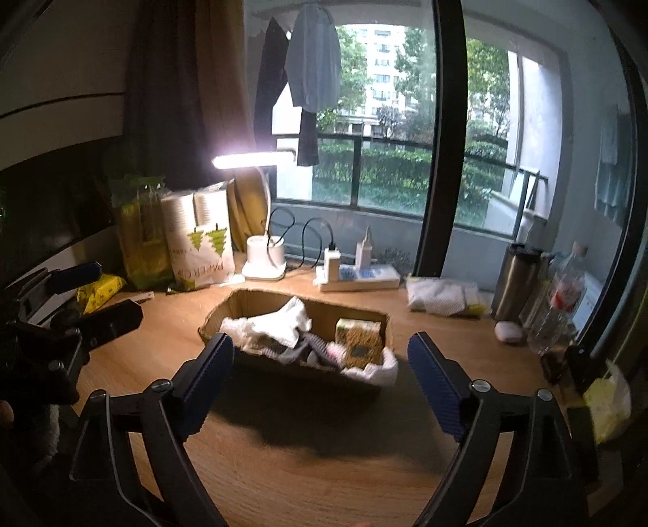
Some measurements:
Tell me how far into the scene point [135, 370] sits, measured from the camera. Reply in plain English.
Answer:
294 millimetres.
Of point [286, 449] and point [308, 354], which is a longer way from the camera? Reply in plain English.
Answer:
The more distant is point [308, 354].
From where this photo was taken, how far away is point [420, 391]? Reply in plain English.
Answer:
Depth: 308 millimetres.
